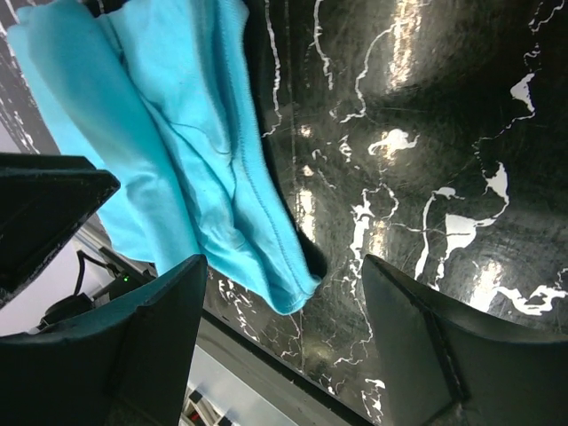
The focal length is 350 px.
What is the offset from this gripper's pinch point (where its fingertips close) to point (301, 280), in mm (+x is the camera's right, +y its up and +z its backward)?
(11, -24, -87)

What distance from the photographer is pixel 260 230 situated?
9.56 inches

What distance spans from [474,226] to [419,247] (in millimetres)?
30

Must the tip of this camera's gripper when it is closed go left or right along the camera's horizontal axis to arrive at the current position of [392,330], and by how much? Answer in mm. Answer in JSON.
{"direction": "right", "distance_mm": 34}

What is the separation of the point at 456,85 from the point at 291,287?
0.179 meters

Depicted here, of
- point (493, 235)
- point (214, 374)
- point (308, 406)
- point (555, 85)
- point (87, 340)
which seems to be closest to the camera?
point (87, 340)

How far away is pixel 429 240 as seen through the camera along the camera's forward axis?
0.165m

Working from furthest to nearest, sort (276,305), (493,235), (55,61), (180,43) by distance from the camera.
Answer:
(276,305) > (55,61) > (180,43) > (493,235)

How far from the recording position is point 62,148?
1.001 ft

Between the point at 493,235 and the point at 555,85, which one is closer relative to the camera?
the point at 555,85

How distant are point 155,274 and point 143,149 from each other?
0.334 m

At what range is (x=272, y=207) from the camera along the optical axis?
0.220 metres

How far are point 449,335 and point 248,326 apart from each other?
0.337 meters

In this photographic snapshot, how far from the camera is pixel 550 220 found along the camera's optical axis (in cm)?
12.5

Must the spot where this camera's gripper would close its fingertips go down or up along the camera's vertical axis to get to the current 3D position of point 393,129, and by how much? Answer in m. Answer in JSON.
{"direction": "up", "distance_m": 0.056}

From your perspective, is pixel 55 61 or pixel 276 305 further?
pixel 276 305

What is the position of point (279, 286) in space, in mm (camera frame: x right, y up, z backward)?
(-7, -54, -273)

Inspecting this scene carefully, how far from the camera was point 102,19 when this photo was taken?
0.203 m

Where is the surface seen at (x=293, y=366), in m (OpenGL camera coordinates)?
(0.006, -0.160, -0.370)

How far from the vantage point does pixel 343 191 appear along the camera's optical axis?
180mm

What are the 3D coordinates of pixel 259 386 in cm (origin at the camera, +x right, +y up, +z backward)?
(-3.9, -23.7, -48.4)

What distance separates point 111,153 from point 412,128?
0.191 metres

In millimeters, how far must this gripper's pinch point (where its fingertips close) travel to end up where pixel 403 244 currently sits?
66

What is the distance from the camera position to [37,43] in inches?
7.63

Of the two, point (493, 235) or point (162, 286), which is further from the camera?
point (493, 235)

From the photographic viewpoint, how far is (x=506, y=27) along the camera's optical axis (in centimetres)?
10.2

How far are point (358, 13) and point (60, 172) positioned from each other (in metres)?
0.164
